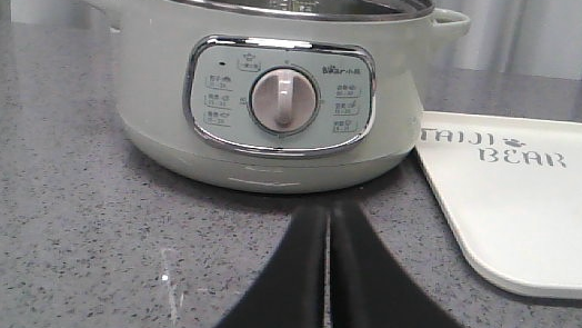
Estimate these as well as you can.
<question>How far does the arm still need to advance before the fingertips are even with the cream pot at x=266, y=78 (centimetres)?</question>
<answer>20.2 centimetres.</answer>
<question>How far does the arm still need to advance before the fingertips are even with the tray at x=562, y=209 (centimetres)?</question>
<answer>23.8 centimetres.</answer>
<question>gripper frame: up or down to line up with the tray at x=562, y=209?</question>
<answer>Down.</answer>
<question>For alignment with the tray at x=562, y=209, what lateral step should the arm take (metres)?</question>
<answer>0.174 metres right.</answer>
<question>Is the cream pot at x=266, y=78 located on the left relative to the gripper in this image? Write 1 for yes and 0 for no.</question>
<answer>1</answer>
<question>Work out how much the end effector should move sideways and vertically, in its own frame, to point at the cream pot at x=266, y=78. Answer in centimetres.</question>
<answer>3.0 centimetres left, 3.2 centimetres down.</answer>
